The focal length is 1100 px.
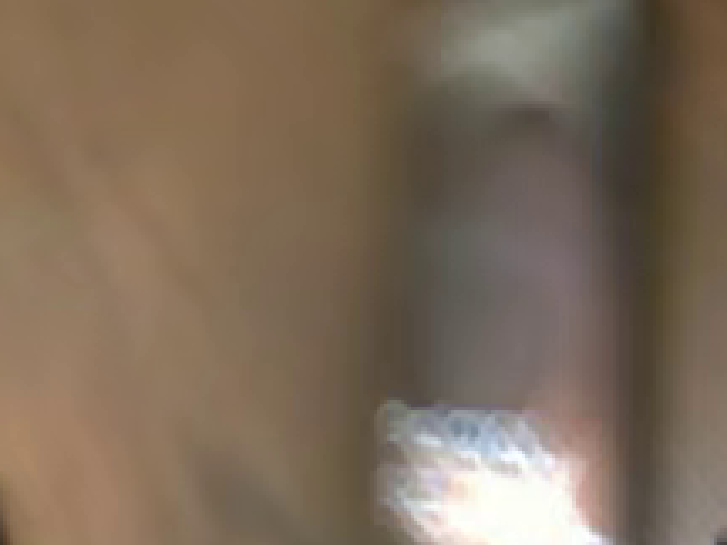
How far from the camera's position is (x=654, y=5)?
30.2 cm

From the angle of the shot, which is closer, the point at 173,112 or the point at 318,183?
the point at 318,183

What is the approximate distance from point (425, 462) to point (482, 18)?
129mm

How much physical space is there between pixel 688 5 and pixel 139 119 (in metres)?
0.267

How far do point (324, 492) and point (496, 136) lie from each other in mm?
129

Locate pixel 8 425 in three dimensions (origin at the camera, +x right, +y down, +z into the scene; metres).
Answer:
(-0.187, 0.082, 0.555)

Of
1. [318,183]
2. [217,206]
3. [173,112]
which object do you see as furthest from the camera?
[173,112]

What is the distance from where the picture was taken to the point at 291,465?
38.1cm

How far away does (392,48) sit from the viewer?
373mm

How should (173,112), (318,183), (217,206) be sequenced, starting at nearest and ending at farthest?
(318,183) → (217,206) → (173,112)

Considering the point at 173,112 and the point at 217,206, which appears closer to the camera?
the point at 217,206

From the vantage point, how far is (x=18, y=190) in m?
0.584

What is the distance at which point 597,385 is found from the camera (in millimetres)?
286

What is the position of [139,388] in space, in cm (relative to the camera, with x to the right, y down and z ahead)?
(-9.6, 5.0, 46.0)

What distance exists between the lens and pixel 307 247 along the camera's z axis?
1.276ft

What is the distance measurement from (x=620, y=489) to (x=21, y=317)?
1.204 ft

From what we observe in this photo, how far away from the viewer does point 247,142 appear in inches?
16.81

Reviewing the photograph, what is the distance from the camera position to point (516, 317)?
1.015 feet

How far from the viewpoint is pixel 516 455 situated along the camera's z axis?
0.301 metres

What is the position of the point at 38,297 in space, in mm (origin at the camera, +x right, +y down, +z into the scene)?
(-168, 13, 548)

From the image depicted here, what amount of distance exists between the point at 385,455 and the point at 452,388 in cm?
3.8

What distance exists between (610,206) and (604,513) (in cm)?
7.4
